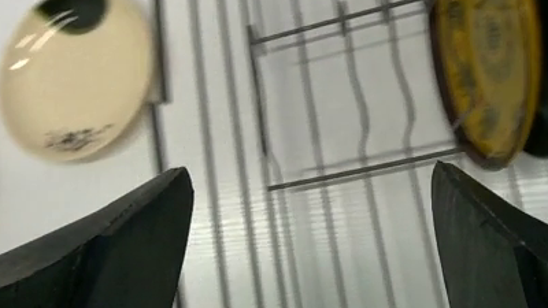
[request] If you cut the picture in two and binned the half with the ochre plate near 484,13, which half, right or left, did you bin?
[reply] right
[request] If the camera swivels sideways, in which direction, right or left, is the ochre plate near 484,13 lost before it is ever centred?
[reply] left
